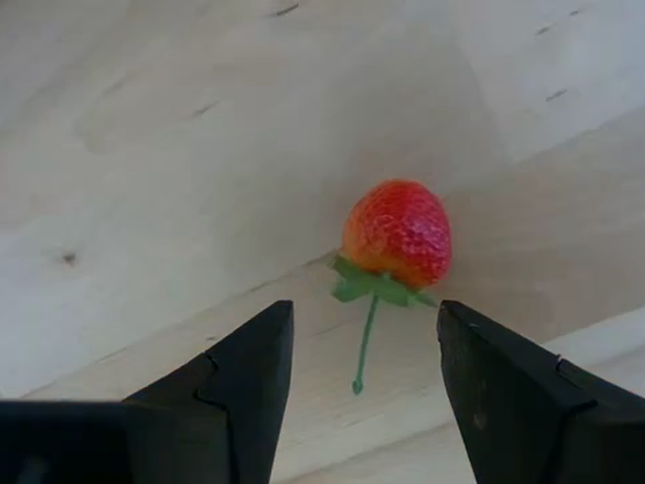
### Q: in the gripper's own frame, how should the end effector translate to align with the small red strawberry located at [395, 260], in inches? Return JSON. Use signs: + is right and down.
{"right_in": 0.3, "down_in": -0.7}

